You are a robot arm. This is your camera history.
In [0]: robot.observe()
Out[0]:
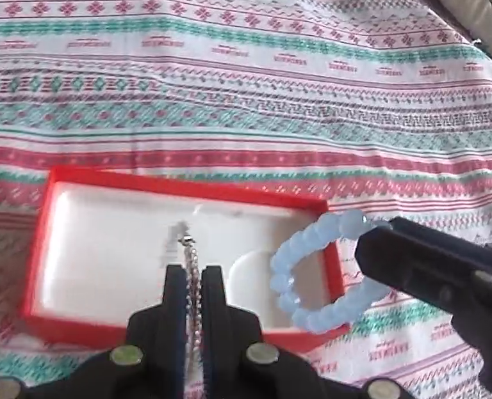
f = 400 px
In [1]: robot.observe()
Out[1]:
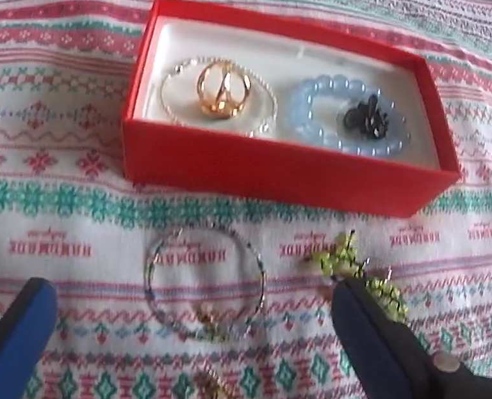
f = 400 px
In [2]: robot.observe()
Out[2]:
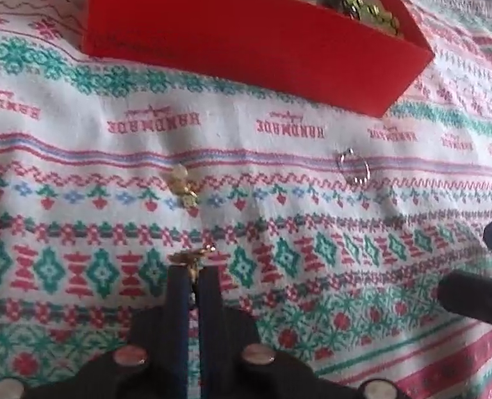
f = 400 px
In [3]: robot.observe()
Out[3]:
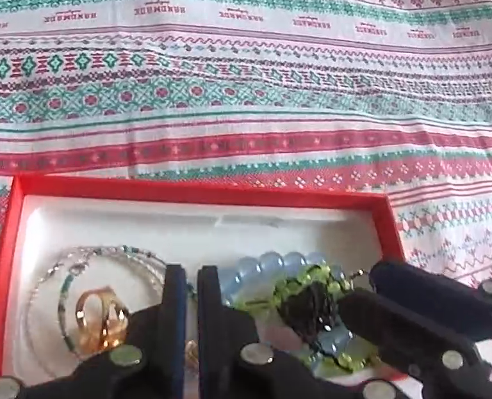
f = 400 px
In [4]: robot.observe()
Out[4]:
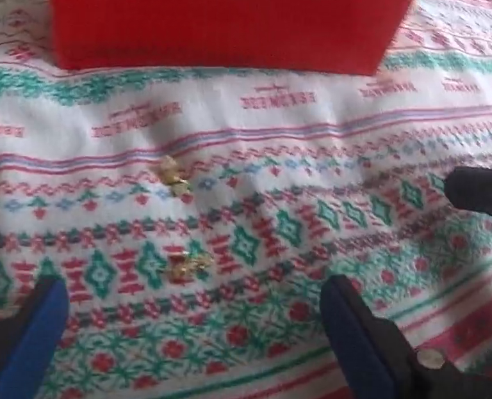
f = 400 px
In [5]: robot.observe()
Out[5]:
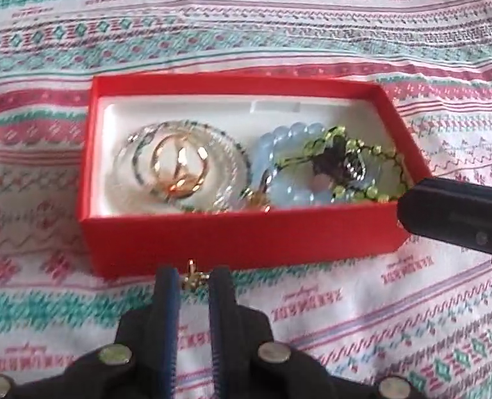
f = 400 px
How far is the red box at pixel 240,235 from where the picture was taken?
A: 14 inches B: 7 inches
B
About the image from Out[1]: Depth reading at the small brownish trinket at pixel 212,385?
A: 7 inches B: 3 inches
A
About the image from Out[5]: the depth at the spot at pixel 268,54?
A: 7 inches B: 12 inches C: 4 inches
B
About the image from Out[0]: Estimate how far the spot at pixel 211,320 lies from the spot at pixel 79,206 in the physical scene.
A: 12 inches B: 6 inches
B
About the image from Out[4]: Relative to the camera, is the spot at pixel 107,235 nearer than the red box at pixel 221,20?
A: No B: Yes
B
